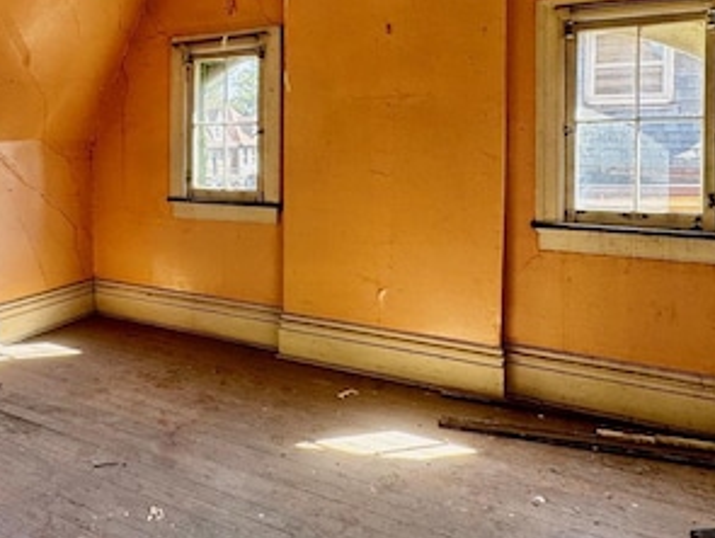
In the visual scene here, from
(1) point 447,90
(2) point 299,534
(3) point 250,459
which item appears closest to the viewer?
(2) point 299,534

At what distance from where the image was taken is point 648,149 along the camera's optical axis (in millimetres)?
3087

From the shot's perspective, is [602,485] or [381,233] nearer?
[602,485]

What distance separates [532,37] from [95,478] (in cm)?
274

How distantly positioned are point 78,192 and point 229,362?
5.41ft

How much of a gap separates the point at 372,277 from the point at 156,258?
1.55 metres

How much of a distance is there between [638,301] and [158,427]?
222 centimetres

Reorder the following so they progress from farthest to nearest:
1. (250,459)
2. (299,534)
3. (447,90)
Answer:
(447,90)
(250,459)
(299,534)

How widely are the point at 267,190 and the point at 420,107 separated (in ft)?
3.53

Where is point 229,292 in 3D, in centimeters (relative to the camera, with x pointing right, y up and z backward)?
(-85, -14, -396)

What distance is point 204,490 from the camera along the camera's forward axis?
2.41m

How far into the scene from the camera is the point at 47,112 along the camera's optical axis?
3557 millimetres

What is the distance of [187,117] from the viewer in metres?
3.85

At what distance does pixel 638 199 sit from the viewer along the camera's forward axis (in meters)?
3.14

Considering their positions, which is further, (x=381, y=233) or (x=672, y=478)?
(x=381, y=233)

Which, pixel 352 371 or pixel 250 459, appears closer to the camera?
pixel 250 459

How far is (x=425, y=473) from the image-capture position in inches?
107

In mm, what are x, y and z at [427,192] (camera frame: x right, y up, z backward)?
(325, 415, -3319)

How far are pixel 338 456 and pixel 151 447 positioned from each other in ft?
2.55

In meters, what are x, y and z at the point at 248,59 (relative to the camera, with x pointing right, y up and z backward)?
(-0.69, 1.31, -3.66)

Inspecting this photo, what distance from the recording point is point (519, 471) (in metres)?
2.81

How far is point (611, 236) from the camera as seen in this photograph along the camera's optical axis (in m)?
3.15

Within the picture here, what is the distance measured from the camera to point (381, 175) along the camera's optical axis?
338 centimetres
